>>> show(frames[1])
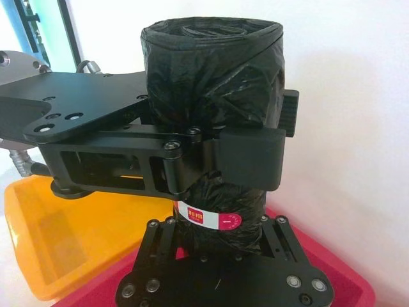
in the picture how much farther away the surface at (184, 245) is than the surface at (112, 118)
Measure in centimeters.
3.3 cm.

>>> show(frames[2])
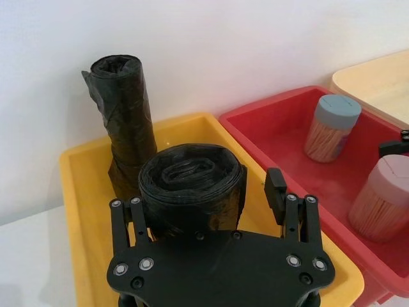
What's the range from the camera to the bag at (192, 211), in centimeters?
13.3 cm.

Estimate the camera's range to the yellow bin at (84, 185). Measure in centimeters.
27.4 cm.

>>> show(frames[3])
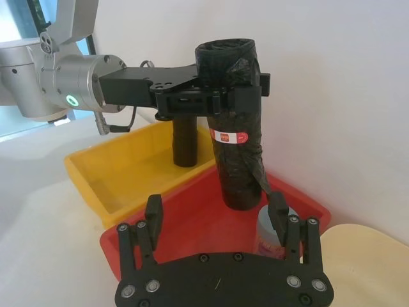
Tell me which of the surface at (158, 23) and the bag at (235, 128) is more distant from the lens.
The surface at (158, 23).

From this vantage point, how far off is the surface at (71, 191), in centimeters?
44.2 cm.

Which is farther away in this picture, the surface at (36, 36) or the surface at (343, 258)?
The surface at (36, 36).

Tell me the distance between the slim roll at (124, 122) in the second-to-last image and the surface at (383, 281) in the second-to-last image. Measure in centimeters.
23.2 cm.

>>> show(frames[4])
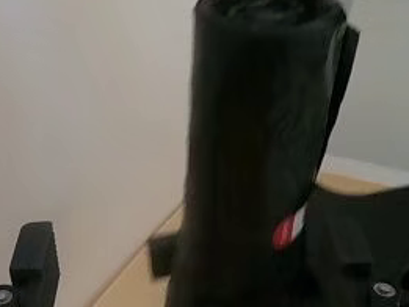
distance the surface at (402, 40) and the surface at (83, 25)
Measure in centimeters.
61.8 cm.

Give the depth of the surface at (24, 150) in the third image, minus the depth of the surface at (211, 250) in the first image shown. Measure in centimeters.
41.3 cm.

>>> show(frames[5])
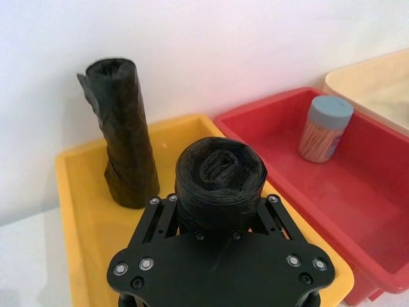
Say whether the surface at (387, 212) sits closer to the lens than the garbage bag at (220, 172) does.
No.

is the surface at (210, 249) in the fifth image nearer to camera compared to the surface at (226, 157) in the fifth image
Yes.

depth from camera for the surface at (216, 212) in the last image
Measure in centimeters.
12.0 cm.

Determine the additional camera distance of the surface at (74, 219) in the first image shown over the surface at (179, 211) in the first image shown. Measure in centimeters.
23.1 cm.

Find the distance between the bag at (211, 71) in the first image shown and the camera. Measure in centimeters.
7.8 cm.

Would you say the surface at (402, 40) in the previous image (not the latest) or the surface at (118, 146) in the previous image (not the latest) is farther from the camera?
The surface at (402, 40) in the previous image (not the latest).

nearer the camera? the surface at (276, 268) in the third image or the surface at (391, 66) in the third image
The surface at (276, 268) in the third image.

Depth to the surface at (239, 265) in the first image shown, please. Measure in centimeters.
10.8 cm.

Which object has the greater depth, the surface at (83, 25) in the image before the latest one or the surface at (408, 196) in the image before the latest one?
The surface at (83, 25) in the image before the latest one.

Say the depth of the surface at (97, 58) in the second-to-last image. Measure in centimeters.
34.8 cm.

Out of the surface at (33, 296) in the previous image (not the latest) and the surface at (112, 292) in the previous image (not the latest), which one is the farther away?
The surface at (112, 292) in the previous image (not the latest).

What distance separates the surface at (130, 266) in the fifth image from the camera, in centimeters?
10.8 cm.

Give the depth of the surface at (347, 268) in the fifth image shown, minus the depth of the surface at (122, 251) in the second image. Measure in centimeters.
5.8 cm.

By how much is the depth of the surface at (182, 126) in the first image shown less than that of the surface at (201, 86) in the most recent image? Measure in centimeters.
21.2 cm.

